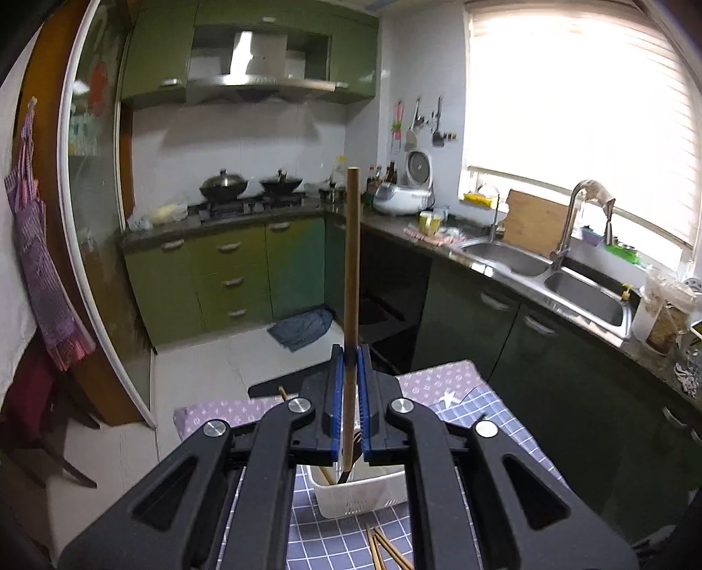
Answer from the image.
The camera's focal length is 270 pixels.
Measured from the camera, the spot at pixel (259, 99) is 151 centimeters away.
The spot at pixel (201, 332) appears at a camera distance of 158 centimeters.
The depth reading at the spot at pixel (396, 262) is 123 centimeters.
